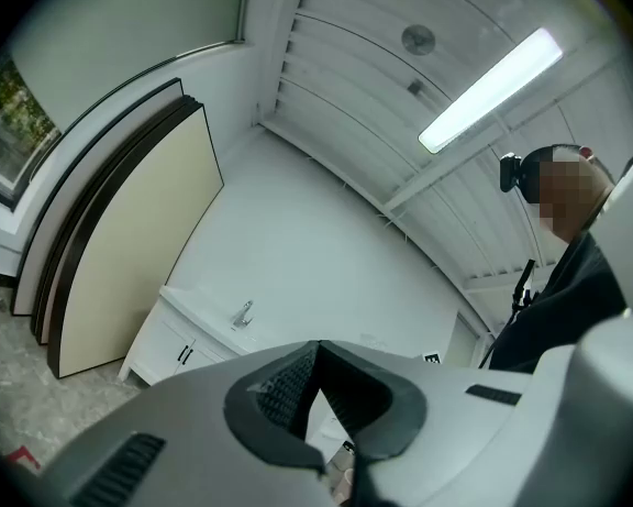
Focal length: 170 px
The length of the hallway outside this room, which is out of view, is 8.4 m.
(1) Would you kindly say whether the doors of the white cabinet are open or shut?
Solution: They are shut.
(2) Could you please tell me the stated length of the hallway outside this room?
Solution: 8.4 m
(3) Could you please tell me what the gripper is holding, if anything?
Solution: The gripper does not appear to be holding anything.
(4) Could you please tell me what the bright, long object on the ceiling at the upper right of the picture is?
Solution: It is a ceiling light that is switched on.
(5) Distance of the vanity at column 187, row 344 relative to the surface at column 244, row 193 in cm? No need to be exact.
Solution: About 151 centimetres
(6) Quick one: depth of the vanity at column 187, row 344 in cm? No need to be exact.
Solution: About 80 centimetres
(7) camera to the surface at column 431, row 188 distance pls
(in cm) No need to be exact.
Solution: About 160 centimetres
